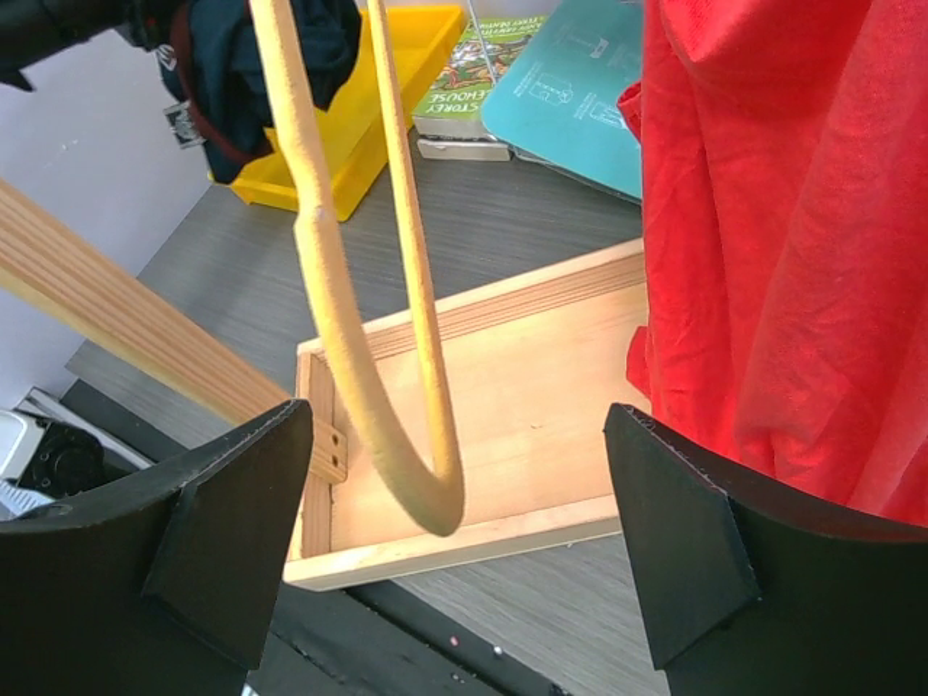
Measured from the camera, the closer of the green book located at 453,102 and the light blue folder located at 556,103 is the light blue folder.
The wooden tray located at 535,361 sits 0.538 m from the camera.
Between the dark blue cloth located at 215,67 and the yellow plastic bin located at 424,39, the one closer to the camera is the dark blue cloth.
